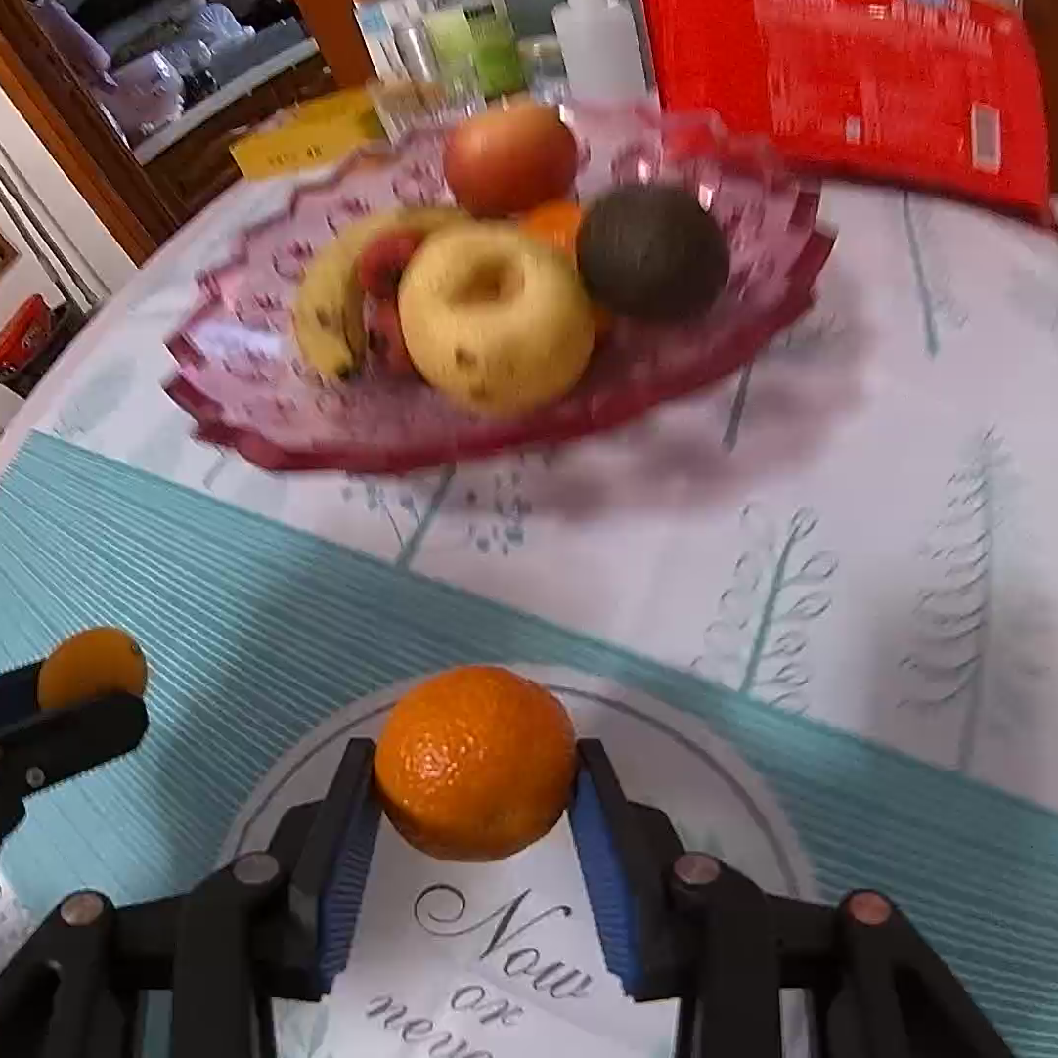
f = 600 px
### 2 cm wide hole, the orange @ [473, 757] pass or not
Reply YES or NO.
NO

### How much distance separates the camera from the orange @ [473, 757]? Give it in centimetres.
10.5

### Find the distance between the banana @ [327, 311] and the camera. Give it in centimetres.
22.9

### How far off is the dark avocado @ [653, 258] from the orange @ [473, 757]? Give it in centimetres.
16.5

